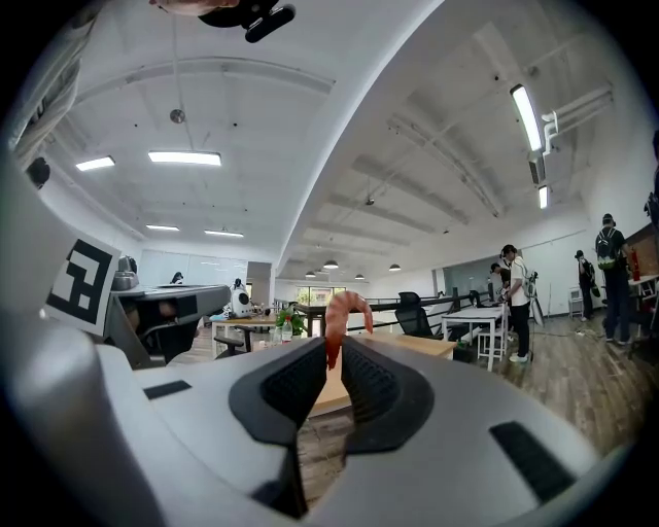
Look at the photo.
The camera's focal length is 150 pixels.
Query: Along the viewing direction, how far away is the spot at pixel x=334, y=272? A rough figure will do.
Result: 295 in.
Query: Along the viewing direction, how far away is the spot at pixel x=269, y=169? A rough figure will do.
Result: 114 in.
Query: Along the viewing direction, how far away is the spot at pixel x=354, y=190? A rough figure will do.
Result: 145 in.
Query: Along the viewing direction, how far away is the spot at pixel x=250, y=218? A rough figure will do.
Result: 190 in.
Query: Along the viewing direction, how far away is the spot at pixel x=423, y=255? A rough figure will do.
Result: 233 in.
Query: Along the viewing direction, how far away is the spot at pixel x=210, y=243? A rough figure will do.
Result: 186 in.
